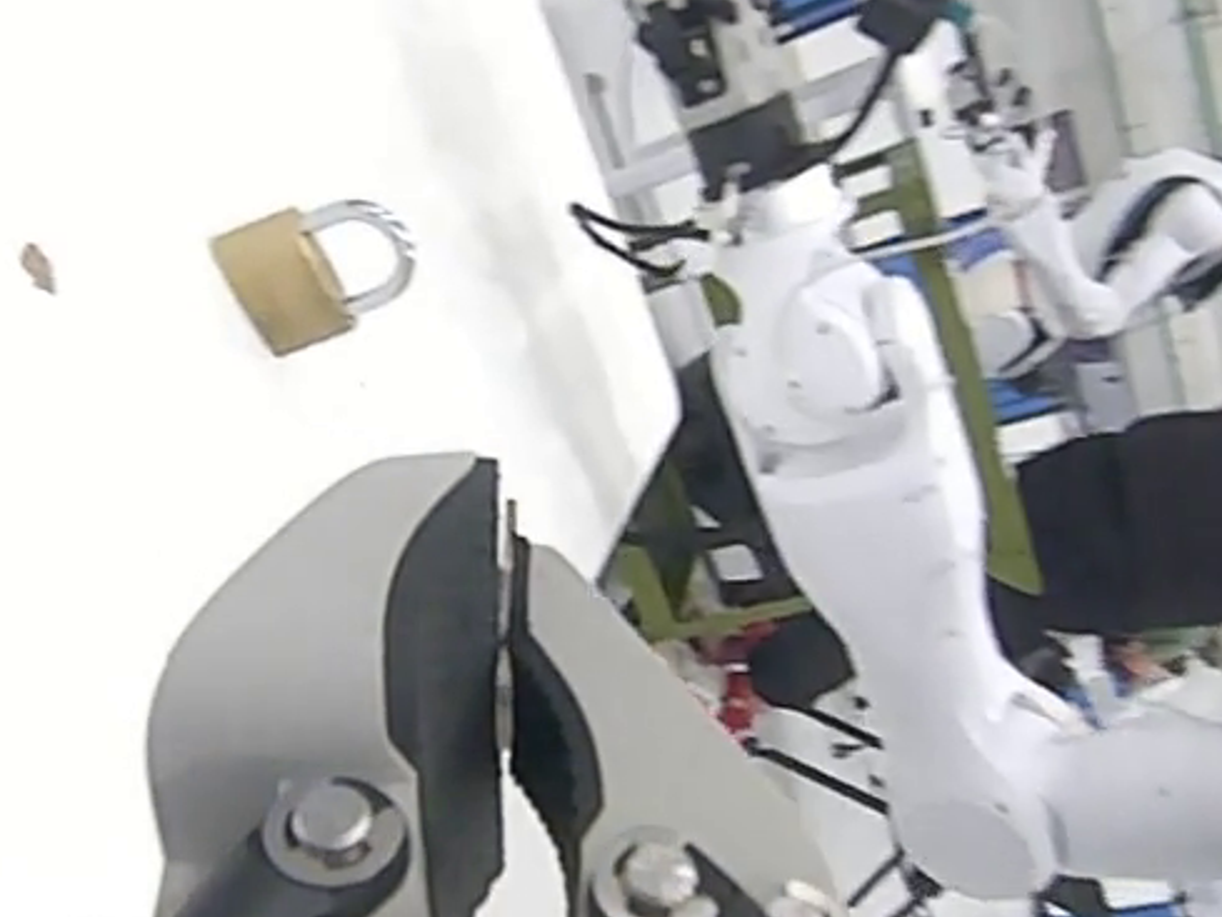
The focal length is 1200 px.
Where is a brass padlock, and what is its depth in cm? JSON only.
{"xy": [278, 268], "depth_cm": 39.1}
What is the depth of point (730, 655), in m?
2.59
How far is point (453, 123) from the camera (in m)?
0.61
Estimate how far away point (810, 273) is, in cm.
59.3
